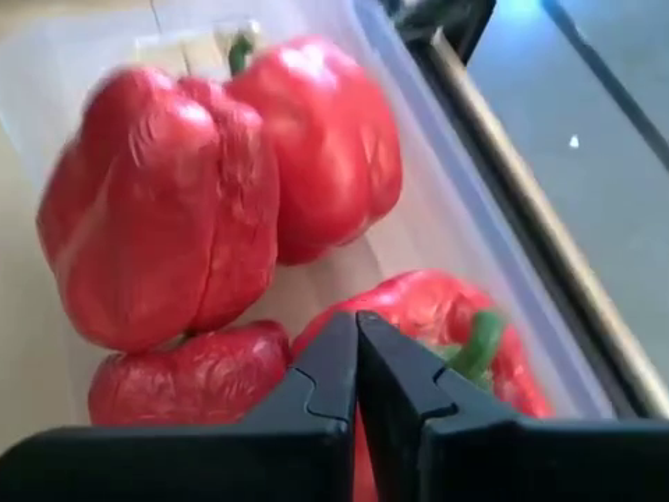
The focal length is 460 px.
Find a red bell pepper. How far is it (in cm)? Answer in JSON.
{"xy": [315, 96], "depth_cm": 15.2}
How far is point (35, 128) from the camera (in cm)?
22.8
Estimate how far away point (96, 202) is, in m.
0.119
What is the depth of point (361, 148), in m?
0.159
